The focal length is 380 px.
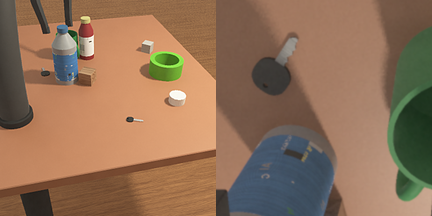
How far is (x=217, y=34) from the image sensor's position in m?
0.284

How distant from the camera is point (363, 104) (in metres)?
0.285

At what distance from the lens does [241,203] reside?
0.229 metres

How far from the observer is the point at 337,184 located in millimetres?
327
